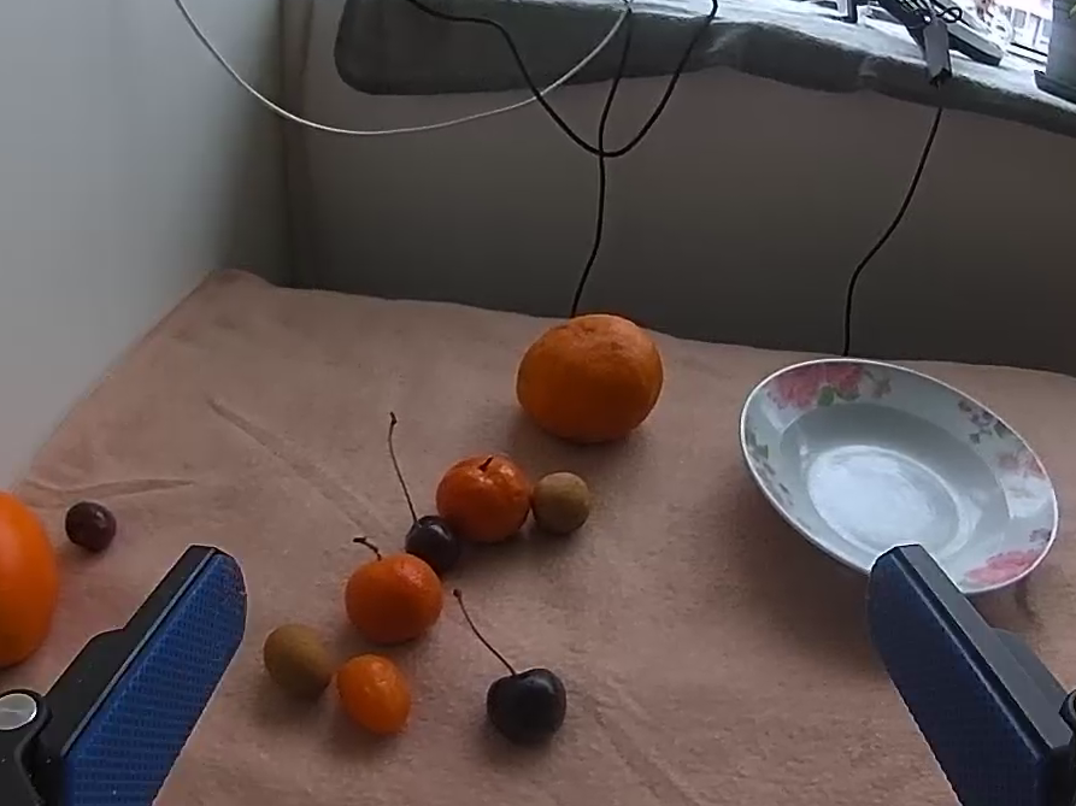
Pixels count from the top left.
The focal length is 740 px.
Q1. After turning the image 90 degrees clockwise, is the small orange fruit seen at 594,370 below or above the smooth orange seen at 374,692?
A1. below

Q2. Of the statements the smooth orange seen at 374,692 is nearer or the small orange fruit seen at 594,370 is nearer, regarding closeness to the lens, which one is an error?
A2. the small orange fruit is nearer

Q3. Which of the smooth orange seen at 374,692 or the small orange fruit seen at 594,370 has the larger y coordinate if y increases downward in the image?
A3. the smooth orange

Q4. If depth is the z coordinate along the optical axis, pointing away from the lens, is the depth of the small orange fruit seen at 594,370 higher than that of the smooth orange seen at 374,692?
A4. yes

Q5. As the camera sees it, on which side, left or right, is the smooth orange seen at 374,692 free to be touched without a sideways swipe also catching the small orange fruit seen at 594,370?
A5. left

